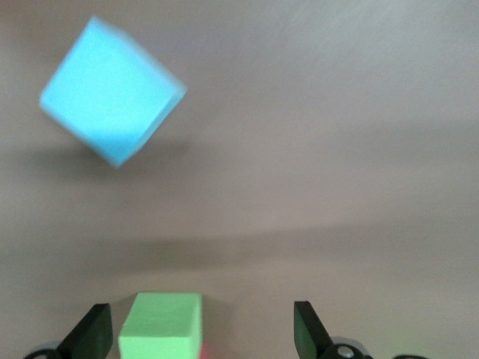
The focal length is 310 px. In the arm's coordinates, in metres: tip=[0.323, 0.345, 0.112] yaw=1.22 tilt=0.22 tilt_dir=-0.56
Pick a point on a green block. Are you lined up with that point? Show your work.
Green block: at (161, 332)
Spot straight below the gripper: (216, 219)
Error right in the image ≈ -0.037 m
Error up in the image ≈ -0.062 m
Image right, in the arm's axes = (cos(yaw), sin(yaw)) = (cos(1.22), sin(1.22)) = (0.344, 0.939)
Image up, in the arm's axes = (-sin(yaw), cos(yaw)) = (-0.939, 0.344)
Move = error right · image right + error up · image up = -0.037 · (0.344, 0.939) + (-0.062) · (-0.939, 0.344) = (0.045, -0.056) m
New position = tip + move = (0.323, 0.345) + (0.045, -0.056) = (0.368, 0.289) m
Distance to move = √(0.045² + (-0.056)²) = 0.072 m
Lined up (within 0.02 m)? 0.072 ≥ 0.02, so no
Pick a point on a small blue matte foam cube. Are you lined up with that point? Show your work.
Small blue matte foam cube: at (111, 94)
Spot straight below the gripper: (216, 219)
Error right in the image ≈ -0.056 m
Error up in the image ≈ 0.107 m
Image right, in the arm's axes = (cos(yaw), sin(yaw)) = (cos(1.22), sin(1.22)) = (0.344, 0.939)
Image up, in the arm's axes = (-sin(yaw), cos(yaw)) = (-0.939, 0.344)
Move = error right · image right + error up · image up = -0.056 · (0.344, 0.939) + 0.107 · (-0.939, 0.344) = (-0.120, -0.016) m
New position = tip + move = (0.323, 0.345) + (-0.120, -0.016) = (0.203, 0.329) m
Distance to move = √((-0.120)² + (-0.016)²) = 0.121 m
Lined up (within 0.02 m)? 0.121 ≥ 0.02, so no
